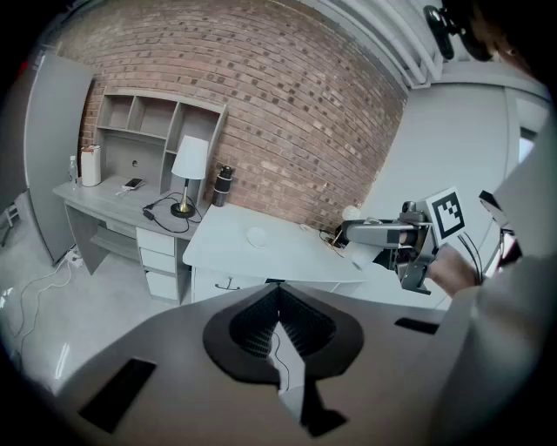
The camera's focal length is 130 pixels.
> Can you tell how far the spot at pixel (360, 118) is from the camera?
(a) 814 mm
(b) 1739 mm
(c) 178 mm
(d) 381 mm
(a) 814 mm
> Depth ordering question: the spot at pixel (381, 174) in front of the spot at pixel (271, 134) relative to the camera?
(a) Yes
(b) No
(b) No
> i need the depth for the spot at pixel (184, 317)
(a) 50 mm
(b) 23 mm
(a) 50 mm
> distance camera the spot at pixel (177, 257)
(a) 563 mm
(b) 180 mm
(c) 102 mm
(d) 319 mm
(a) 563 mm
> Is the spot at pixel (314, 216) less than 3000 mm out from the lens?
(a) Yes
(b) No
(a) Yes
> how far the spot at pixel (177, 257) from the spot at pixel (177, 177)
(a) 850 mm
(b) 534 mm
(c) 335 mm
(b) 534 mm
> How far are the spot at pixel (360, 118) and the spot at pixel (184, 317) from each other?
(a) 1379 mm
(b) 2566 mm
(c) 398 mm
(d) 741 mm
(a) 1379 mm
